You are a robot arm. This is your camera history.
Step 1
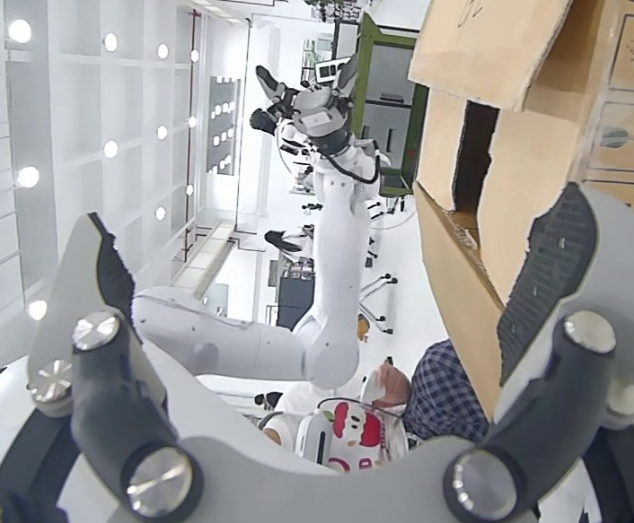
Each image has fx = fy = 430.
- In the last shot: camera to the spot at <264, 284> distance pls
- Around 6.664 m.
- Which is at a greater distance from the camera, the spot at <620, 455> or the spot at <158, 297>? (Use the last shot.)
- The spot at <158, 297>.
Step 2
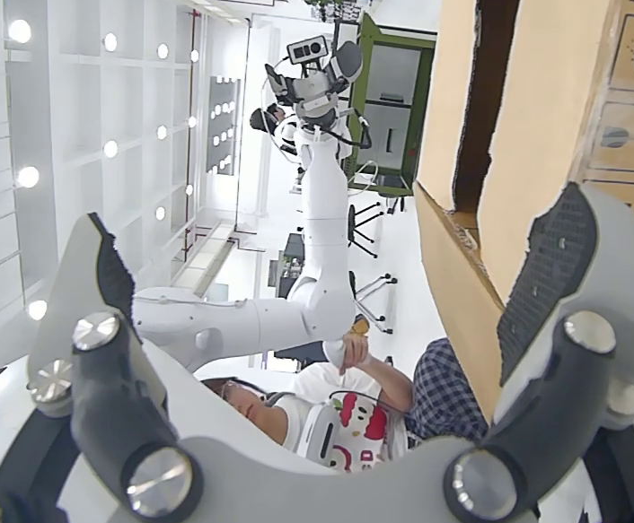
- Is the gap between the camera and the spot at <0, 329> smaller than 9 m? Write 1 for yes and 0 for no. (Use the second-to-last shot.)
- 1
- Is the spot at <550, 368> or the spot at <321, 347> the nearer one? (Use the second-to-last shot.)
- The spot at <550, 368>.
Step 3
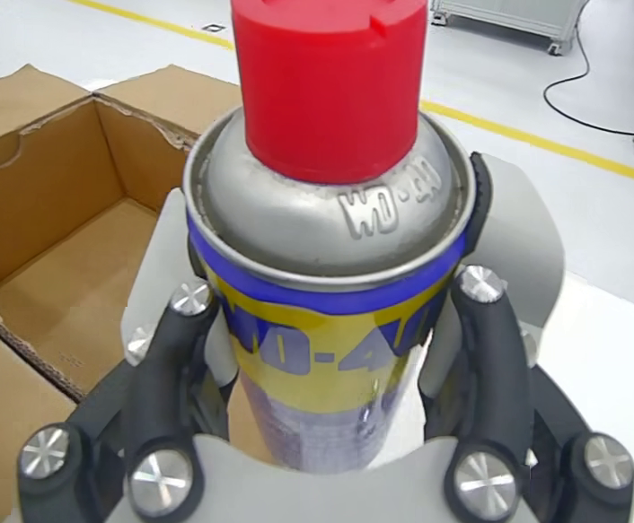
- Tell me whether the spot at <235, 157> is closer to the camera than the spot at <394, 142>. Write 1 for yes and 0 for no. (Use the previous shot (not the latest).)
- 0
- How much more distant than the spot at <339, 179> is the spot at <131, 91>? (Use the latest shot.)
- Around 0.402 m.
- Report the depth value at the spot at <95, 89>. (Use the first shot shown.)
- Around 5.099 m.
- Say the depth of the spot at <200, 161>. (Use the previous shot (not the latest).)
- Around 7.009 m.
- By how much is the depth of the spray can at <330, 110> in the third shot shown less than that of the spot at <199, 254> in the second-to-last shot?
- 6.932 m.
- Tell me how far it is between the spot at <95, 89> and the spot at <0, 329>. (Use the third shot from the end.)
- Around 2.887 m.
